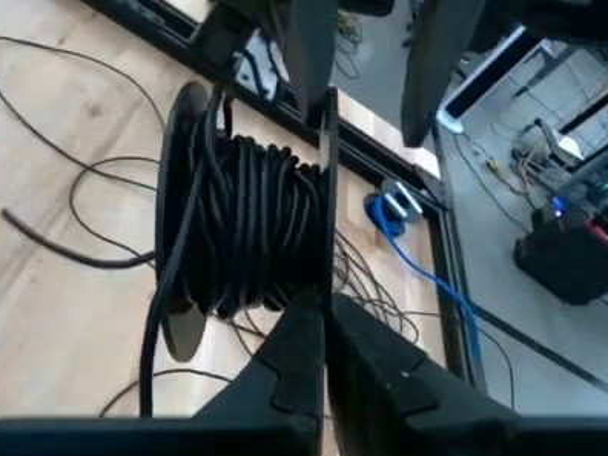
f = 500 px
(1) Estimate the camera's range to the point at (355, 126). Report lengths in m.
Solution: 0.69
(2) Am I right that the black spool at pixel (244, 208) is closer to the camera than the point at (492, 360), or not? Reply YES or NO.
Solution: YES
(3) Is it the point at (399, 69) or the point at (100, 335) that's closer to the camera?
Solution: point at (100, 335)
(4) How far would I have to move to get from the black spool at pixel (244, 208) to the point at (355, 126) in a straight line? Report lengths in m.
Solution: 0.59
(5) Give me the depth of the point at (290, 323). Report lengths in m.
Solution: 0.09
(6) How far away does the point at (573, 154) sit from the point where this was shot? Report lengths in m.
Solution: 3.57
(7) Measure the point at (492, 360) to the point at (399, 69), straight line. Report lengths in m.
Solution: 2.04
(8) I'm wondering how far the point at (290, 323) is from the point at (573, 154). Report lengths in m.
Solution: 4.00
